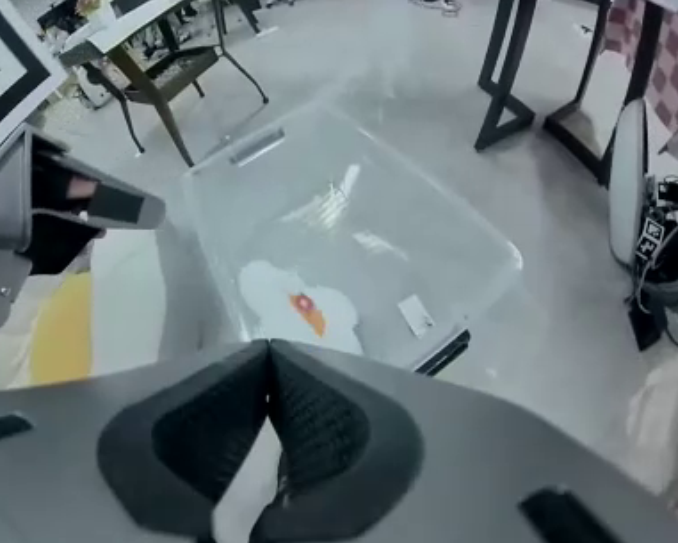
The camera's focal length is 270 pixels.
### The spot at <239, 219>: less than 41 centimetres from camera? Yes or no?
No.

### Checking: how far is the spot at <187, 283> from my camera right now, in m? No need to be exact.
0.64 metres.

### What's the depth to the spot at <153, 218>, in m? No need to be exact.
0.15 metres.

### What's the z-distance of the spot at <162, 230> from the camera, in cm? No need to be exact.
63 centimetres.

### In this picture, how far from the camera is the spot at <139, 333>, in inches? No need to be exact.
20 inches.

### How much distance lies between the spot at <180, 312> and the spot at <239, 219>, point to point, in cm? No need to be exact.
32 centimetres.

